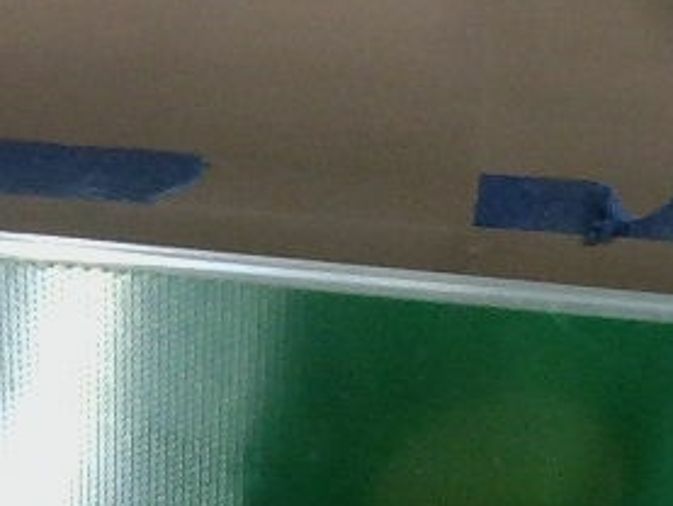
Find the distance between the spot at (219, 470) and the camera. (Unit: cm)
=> 14.7 centimetres
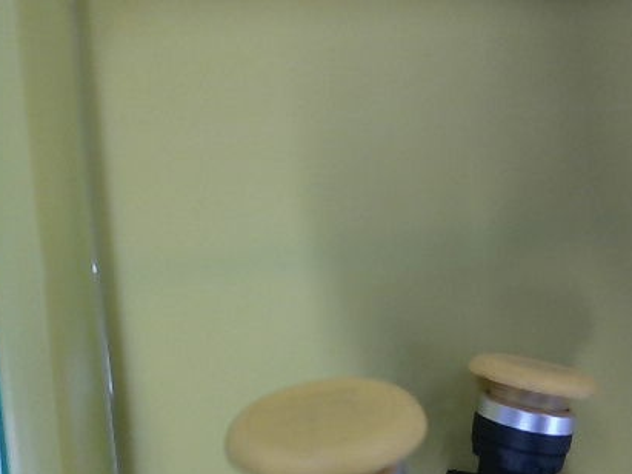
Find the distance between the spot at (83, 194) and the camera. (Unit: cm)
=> 21.6 centimetres
